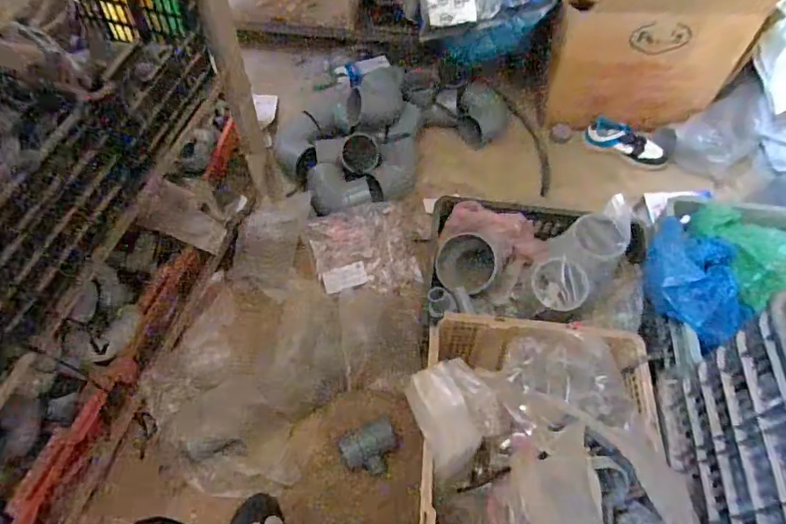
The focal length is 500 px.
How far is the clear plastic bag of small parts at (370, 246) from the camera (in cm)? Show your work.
Opposite edges: (306, 235), (430, 235)
Physical size ≈ 29.6 cm
Size in pixels = 430 - 306 = 124 px
Distance = focal length × physical size / size in pixels = 500 × 29.6 / 124 = 119.4 cm
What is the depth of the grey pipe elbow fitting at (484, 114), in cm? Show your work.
Opposite edges: (479, 82), (479, 147)
Physical size ≈ 17.9 cm
Size in pixels = 147 - 82 = 65 px
Distance = focal length × physical size / size in pixels = 500 × 17.9 / 65 = 137.7 cm
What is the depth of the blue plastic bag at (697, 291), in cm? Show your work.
Opposite edges: (649, 242), (747, 321)
Physical size ≈ 21.5 cm
Size in pixels = √((747 - 649)² + (321 - 242)²) = 126 px
Distance = focal length × physical size / size in pixels = 500 × 21.5 / 126 = 85.3 cm
